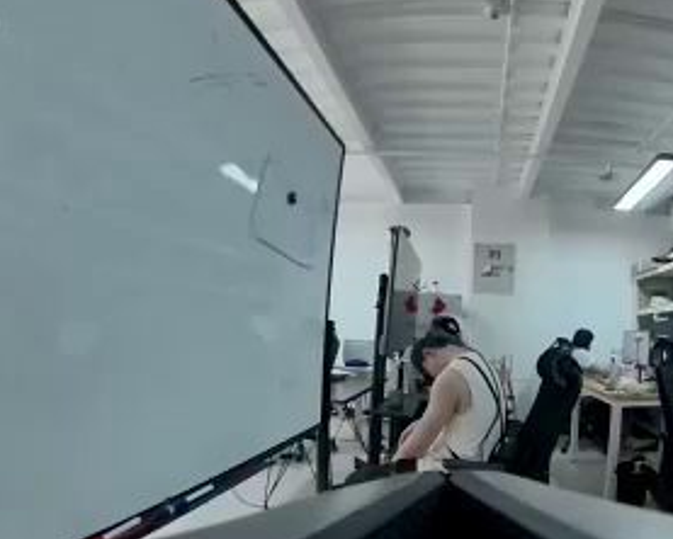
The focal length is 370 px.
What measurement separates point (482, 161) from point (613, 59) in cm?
169.0

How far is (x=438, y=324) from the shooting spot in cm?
225.3

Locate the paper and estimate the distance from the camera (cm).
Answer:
[290,212], 93.3 cm

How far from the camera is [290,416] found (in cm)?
90.0

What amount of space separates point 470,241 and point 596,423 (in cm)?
223.1

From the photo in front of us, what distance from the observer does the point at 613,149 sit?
102.84 inches

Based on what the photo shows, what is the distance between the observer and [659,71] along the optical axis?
5.334 feet

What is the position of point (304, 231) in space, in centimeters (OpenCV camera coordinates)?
(-8.7, -10.2, 101.1)

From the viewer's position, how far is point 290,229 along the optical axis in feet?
3.085

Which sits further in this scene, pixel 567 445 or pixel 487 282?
pixel 487 282

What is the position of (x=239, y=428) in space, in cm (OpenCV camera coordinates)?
(-20.1, 31.1, 70.6)

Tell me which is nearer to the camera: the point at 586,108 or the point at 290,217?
the point at 290,217

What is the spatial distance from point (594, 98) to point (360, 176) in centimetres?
243.4

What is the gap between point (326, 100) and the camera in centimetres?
290.8

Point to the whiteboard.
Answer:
[10,217]

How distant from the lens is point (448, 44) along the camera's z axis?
2.042 metres

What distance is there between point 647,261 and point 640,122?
1.600 metres

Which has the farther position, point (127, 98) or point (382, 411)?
point (382, 411)

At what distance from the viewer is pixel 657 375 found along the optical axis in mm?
1161
